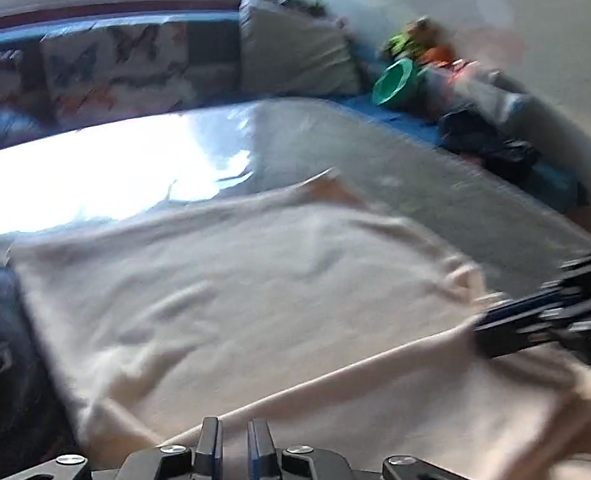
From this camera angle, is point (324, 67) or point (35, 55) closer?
point (35, 55)

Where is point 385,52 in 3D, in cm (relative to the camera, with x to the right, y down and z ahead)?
(48.7, -98.7, 229.5)

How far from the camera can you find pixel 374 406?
0.198 m

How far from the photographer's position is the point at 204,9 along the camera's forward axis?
2349 millimetres

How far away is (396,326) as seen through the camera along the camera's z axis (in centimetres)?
27.0

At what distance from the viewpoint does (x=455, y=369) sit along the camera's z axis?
230mm

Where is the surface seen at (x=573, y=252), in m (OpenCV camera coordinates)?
(0.287, 0.002, 0.424)

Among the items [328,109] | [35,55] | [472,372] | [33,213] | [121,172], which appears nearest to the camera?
[472,372]

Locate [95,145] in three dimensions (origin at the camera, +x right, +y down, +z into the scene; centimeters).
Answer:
(-21.8, -11.2, 48.6)

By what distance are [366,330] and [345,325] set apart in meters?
0.013

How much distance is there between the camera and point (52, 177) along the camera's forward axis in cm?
40.9

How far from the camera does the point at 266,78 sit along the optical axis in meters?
2.135

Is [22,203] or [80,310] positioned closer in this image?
[80,310]

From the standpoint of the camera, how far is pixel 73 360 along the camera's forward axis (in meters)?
0.211

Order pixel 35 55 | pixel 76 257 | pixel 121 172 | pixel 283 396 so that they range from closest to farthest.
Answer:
pixel 283 396 → pixel 76 257 → pixel 121 172 → pixel 35 55

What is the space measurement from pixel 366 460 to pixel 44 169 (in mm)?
407

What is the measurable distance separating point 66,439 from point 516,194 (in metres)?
0.534

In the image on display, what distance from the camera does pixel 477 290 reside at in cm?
30.1

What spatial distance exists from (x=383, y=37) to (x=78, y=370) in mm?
2619

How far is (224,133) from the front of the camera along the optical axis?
1.805 feet

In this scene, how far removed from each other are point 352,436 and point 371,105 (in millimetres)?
2069

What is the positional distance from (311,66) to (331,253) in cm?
204.6

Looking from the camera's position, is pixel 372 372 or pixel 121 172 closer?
pixel 372 372
